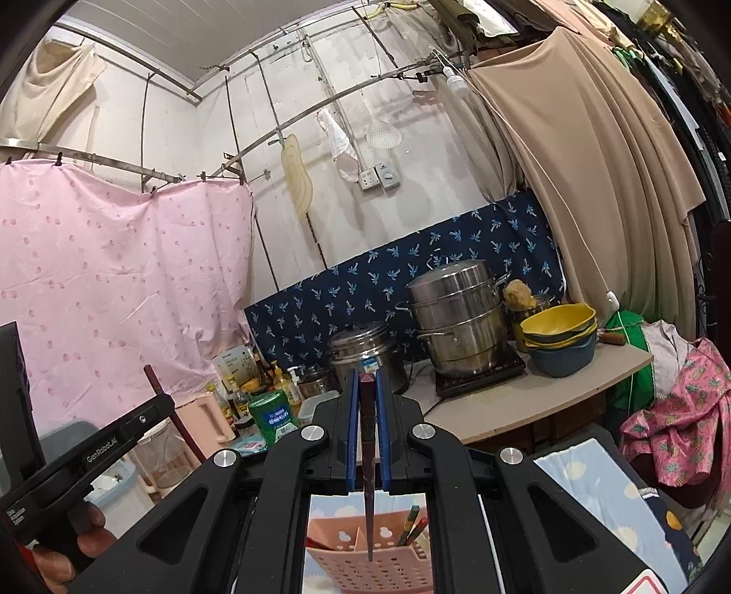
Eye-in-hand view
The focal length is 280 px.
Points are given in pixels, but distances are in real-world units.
- Length of the straight line joining pixel (x=443, y=449) and pixel (x=439, y=221)? No need to be exact.
- About 1.24 meters.
- Depth to pixel (x=562, y=374), please. No need to be exact.
- About 0.62 meters.
- Estimate the camera's range to pixel (x=385, y=341). No need to be exact.
- About 0.97 meters.
- Can you tell how far pixel (x=443, y=449) is from the camera? No need to be exact.
- About 0.07 meters.
- I want to know how far pixel (x=440, y=218) is from the camera. No need to be exact.
- About 1.19 meters.
- Does pixel (x=439, y=221) sit beyond the 2 meters mark from the camera? True or false?
- False.
- which is nearer, pixel (x=583, y=349) or pixel (x=399, y=545)
- Pixel (x=399, y=545).
